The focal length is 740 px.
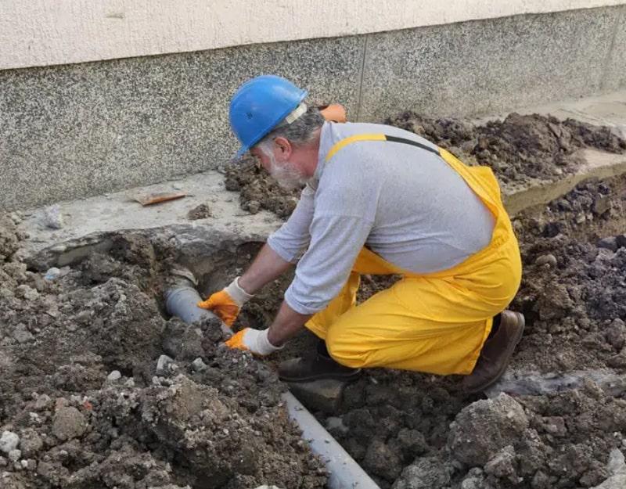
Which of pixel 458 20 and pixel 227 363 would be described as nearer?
pixel 227 363

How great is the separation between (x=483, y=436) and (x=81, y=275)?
6.89 feet

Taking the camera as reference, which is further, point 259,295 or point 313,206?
point 259,295

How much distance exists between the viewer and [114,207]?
4238mm

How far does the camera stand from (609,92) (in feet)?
23.0

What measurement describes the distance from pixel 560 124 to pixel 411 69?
1274mm

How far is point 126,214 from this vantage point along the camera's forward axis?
415cm

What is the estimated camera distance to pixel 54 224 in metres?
3.94

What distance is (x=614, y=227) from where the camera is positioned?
5.24 metres

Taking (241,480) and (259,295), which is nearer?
(241,480)

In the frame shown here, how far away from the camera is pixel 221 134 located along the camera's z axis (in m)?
4.72

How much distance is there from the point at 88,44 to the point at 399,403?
97.8 inches

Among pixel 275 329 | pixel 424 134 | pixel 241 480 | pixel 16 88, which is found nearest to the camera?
pixel 241 480

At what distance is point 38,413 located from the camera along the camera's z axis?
2.80 m

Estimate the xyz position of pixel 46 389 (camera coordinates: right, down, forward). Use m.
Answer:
(-1.08, 0.59, 2.99)

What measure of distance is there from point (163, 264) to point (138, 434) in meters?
1.33

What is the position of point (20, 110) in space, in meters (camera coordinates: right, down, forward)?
(-1.55, -0.71, 3.90)

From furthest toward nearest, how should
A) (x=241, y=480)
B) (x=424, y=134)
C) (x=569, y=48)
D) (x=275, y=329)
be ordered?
(x=569, y=48) → (x=424, y=134) → (x=275, y=329) → (x=241, y=480)

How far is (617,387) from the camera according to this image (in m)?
3.31

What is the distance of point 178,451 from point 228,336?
0.84 m

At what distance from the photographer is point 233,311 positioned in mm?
3705

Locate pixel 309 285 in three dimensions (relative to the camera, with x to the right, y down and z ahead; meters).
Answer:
(-0.01, 0.17, 3.03)

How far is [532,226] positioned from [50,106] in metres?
3.07
